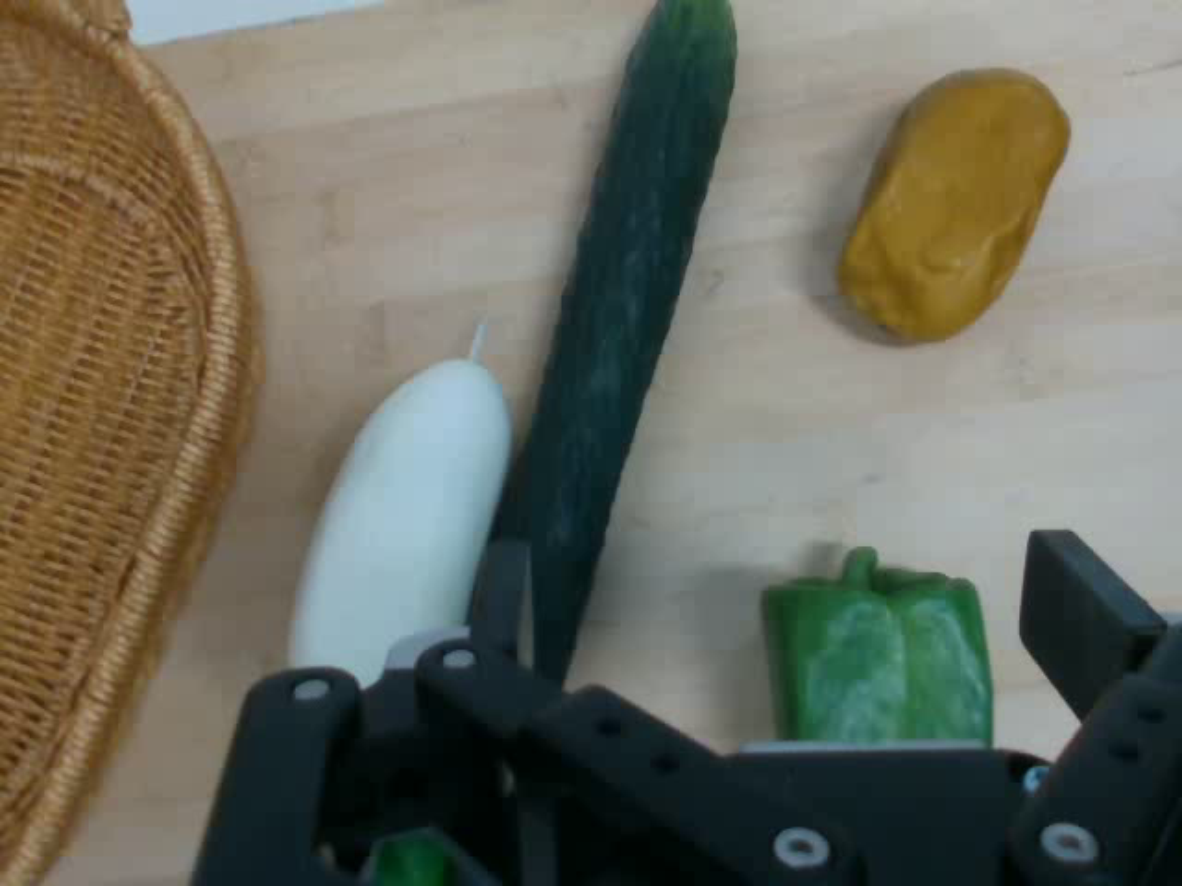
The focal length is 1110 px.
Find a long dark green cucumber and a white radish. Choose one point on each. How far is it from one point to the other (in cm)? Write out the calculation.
Long dark green cucumber: pixel (619, 333), depth ≈ 35.0 cm
White radish: pixel (398, 519), depth ≈ 33.0 cm
Gap across the image ≈ 8.7 cm
Depth gap = 35.0 − 33.0 = 2.0 cm
Straight-line distance = √(gap across the image² + depth gap²) = √(8.7² + 2.0²) = 8.9 cm
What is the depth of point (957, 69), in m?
0.40
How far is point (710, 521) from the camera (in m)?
0.38
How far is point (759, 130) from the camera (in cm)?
39.9
